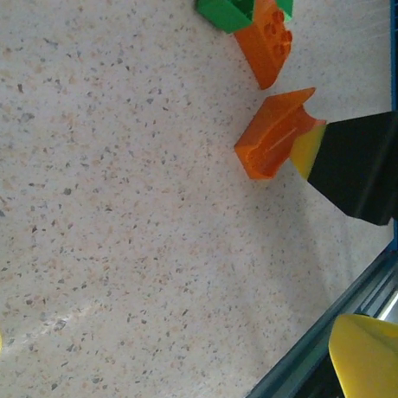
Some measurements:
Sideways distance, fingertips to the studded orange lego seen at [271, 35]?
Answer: 7.2 cm right
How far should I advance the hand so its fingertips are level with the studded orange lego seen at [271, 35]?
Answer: approx. 19.1 cm
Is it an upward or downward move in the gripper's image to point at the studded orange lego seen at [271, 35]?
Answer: up
